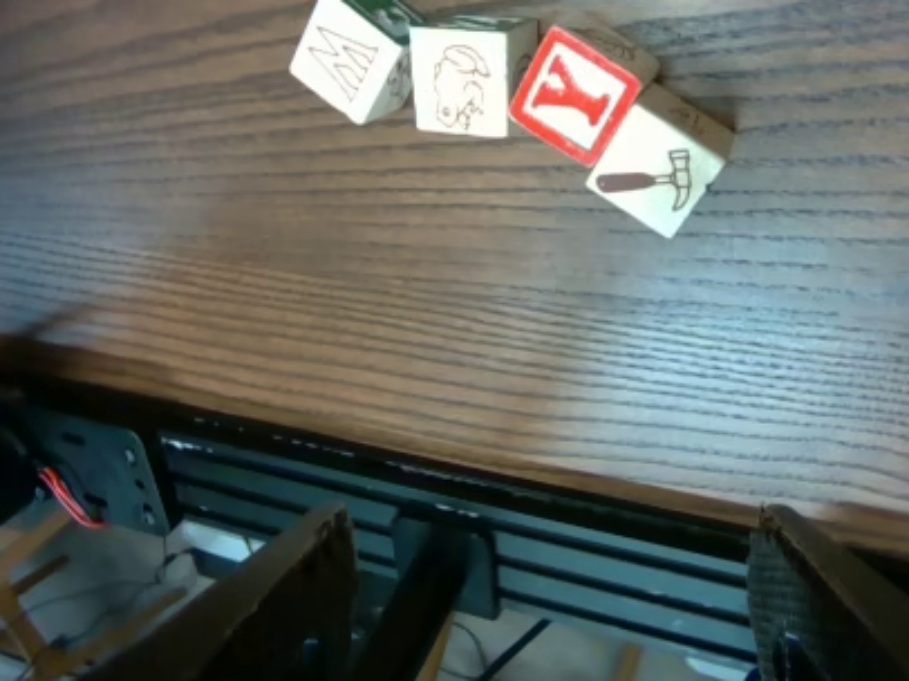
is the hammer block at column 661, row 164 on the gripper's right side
yes
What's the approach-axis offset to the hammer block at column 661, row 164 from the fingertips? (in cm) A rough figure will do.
about 13 cm
